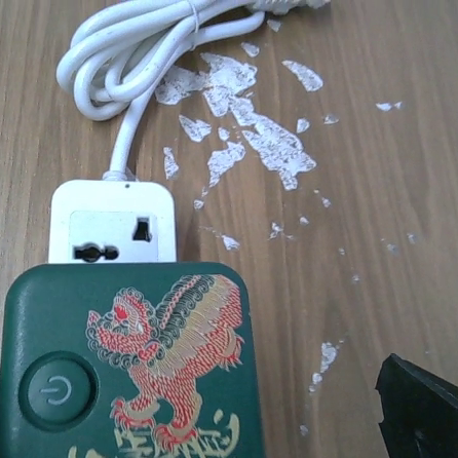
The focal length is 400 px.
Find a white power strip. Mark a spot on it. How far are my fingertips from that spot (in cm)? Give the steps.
Where the fingertips would meet: at (194, 386), depth: about 9.6 cm
White power strip: at (105, 221), depth: about 15.8 cm
Ahead = object depth - fingertip depth = 15.8 - 9.6 = 6.2 cm
Right of the fingertips: about -3.5 cm
Down from the fingertips: about -4.3 cm
Distance = sqrt(ahead^2 + right^2 + down^2) = sqrt(6.2^2 + (-3.5)^2 + (-4.3)^2) = 8.3 cm
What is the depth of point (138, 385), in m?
0.085
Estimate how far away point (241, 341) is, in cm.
9.1
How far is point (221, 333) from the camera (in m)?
0.091
